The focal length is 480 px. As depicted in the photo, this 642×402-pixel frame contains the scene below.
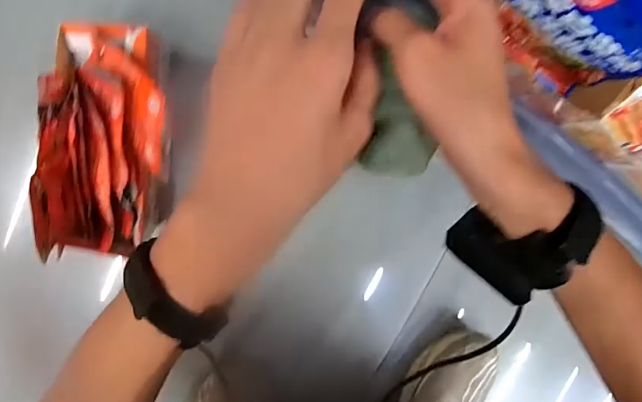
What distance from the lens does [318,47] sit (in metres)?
0.22

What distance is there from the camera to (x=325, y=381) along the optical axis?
53.4 centimetres

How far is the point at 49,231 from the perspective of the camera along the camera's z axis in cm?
30.4

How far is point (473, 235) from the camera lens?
0.30 meters

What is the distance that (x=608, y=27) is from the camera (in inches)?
9.52

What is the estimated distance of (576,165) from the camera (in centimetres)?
39.9

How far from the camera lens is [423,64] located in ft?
0.74

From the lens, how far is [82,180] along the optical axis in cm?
32.3

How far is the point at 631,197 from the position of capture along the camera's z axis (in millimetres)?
405
